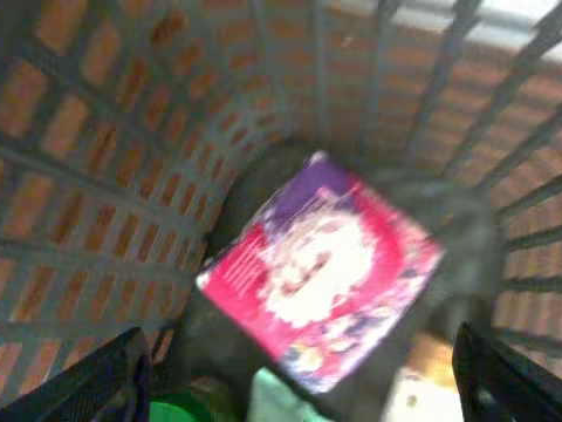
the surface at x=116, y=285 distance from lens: 224mm
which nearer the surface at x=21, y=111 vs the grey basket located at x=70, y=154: the surface at x=21, y=111
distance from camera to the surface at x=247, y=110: 285mm
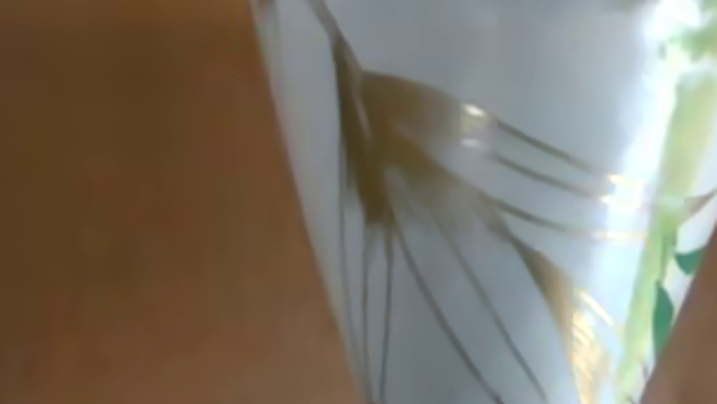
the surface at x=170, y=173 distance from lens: 467mm
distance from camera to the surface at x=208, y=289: 465mm
